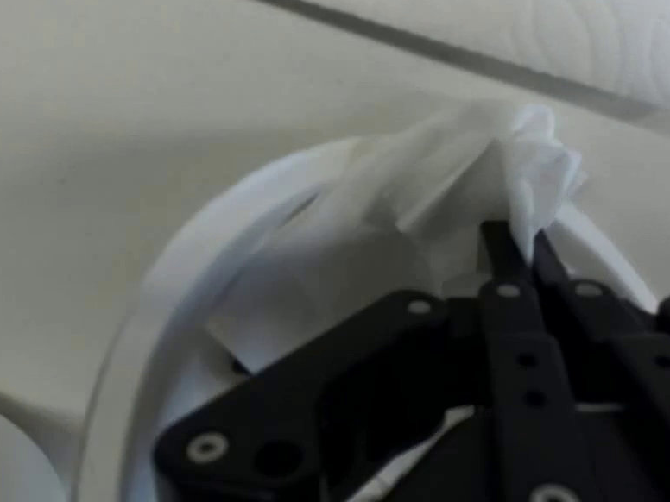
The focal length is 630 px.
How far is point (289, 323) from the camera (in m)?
0.19
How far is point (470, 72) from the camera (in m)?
0.16
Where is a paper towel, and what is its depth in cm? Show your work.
Position in the image: (470, 168)
Edges: (228, 289), (567, 150)
Apparent size = sqrt((567 - 228)**2 + (289 - 150)**2) = 366 px
Actual size ~ 10.4 cm
Depth = focal length * actual size / apparent size = 630 * 10.4 / 366 = 17.9 cm
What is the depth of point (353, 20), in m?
0.15
